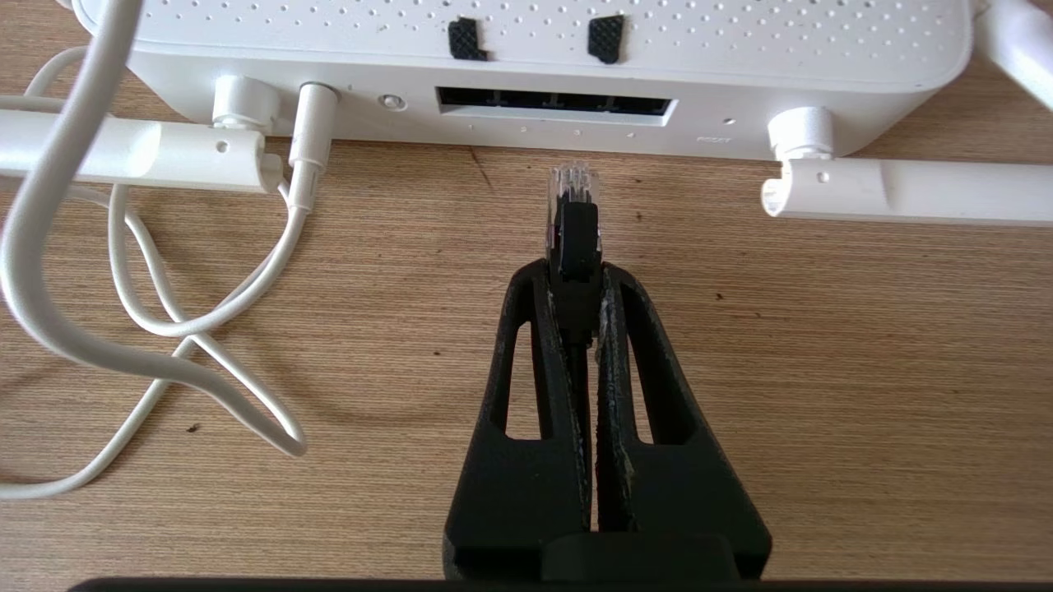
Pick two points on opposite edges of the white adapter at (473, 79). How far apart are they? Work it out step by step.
Physical span ≈ 18.4 cm
Endpoints: (141, 79), (952, 79)
Span in the image = 952 - 141 = 811 px
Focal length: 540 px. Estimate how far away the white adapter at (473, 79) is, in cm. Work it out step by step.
Depth = focal length · physical span / span in the image = 540 · 18.4 / 811 = 12.3 cm
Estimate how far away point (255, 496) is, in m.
0.122
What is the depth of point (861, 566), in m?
0.121
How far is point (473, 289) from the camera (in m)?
0.133
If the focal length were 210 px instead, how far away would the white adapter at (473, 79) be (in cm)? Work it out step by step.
Depth = focal length · physical span / span in the image = 210 · 18.4 / 811 = 4.8 cm
